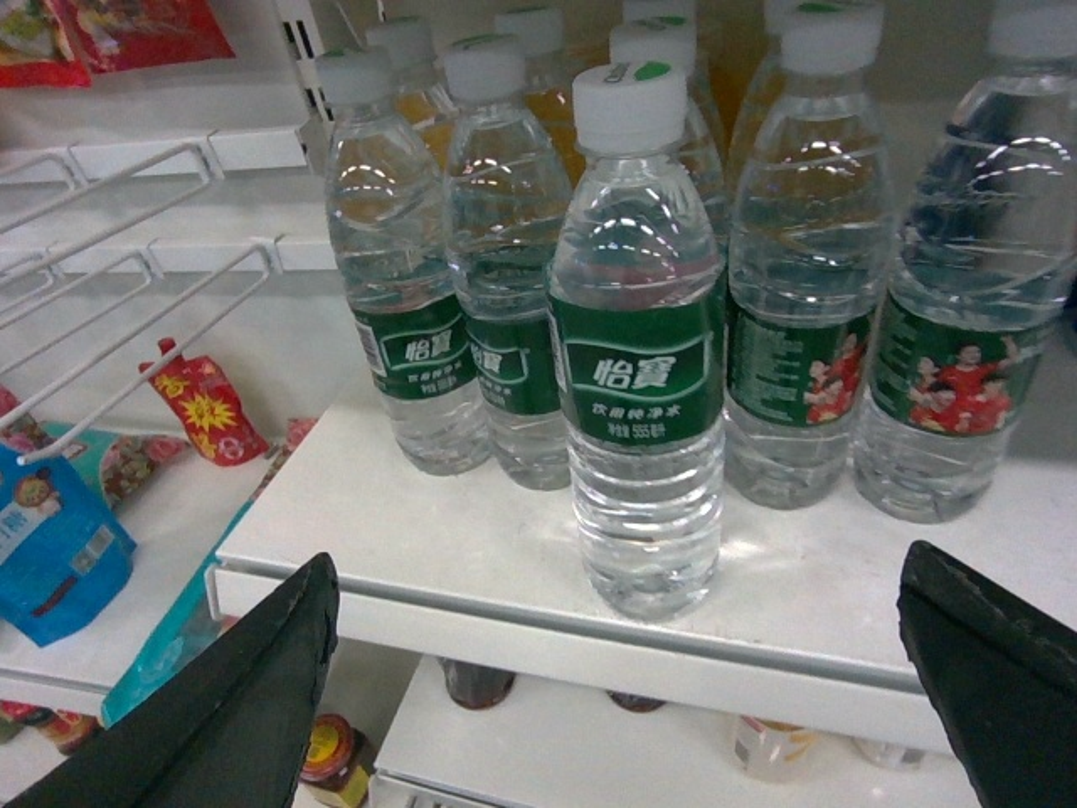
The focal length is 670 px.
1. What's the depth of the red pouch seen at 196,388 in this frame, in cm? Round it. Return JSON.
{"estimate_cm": 75}
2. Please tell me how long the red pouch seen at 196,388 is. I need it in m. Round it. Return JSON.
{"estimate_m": 0.15}
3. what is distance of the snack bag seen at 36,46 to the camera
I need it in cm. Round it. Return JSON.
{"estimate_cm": 53}
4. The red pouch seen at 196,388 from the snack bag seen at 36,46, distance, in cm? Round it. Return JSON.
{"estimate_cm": 34}
